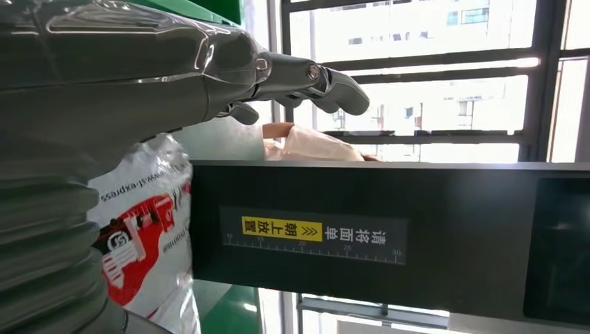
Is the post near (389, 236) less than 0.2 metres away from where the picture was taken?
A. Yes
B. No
B
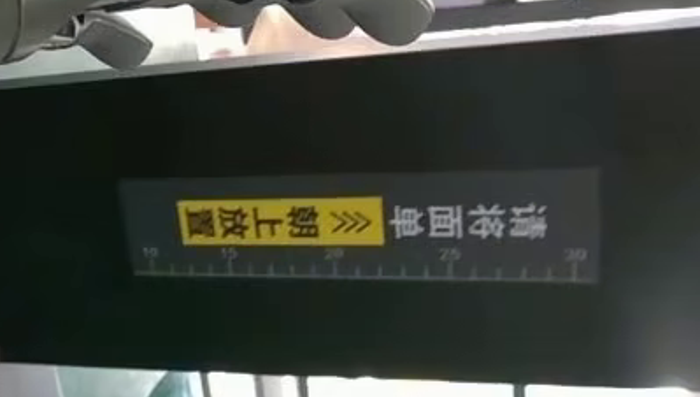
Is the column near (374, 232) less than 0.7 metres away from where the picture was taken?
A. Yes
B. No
A
